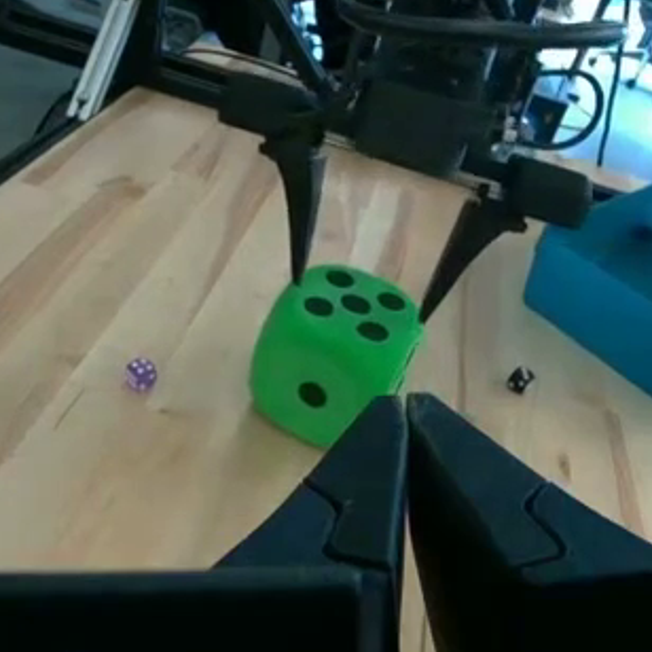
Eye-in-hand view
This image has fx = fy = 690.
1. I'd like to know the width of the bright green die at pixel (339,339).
around 8 centimetres
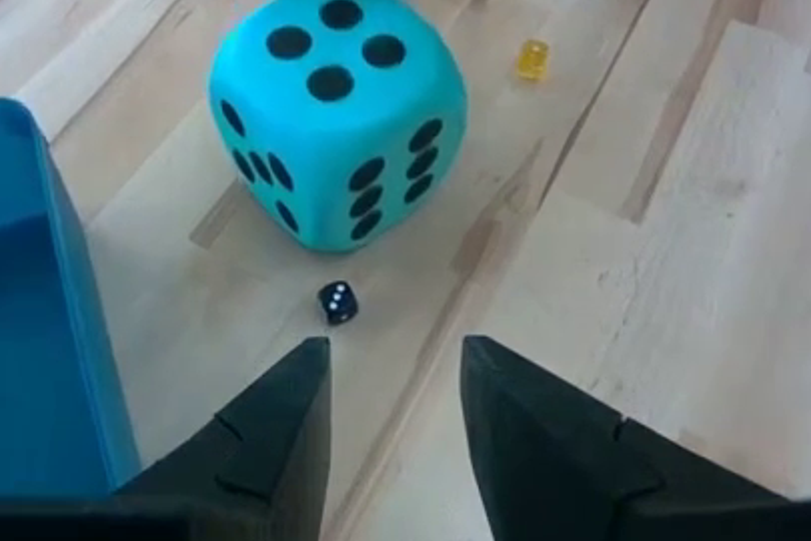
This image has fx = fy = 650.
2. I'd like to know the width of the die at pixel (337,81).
around 10 centimetres
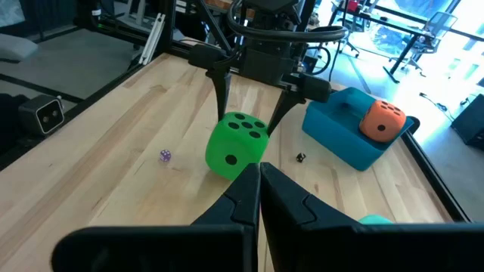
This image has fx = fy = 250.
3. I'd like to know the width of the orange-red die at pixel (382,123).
around 9 centimetres
